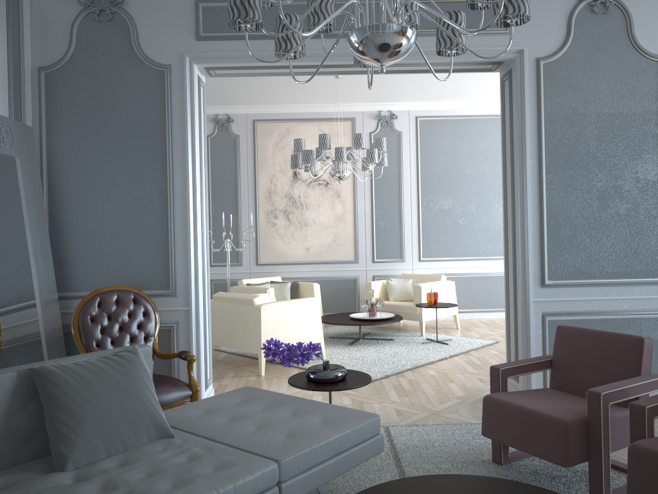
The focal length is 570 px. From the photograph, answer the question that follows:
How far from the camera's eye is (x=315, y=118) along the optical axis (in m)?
7.20

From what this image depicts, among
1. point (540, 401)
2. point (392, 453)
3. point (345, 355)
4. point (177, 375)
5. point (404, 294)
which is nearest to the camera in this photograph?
point (540, 401)

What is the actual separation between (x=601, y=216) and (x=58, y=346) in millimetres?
3410

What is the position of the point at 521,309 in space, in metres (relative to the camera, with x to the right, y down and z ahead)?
(1.21, 0.46, 3.60)

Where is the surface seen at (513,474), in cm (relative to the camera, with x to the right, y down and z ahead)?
(82, 106, 255)

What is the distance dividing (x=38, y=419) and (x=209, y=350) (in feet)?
6.10

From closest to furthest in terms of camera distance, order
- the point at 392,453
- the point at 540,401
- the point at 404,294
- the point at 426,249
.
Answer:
the point at 540,401 < the point at 392,453 < the point at 404,294 < the point at 426,249

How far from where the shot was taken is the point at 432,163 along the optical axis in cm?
722

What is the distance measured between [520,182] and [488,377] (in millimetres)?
1564

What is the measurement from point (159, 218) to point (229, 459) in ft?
6.61

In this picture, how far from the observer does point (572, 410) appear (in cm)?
233

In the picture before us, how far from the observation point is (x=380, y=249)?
23.7 feet

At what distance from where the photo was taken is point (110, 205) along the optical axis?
3542mm

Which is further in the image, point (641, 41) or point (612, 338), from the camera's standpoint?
point (641, 41)

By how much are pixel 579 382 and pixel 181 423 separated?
5.93 feet

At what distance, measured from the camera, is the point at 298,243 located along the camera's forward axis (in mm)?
7200

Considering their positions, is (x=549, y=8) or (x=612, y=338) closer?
(x=612, y=338)

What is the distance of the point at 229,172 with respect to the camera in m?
7.18

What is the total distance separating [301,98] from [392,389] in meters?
3.96

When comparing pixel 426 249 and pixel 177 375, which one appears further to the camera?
pixel 426 249

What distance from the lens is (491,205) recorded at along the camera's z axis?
7235mm

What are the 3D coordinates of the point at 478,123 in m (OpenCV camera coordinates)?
(1.90, -1.44, 7.23)

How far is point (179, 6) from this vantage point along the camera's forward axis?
3.55 meters
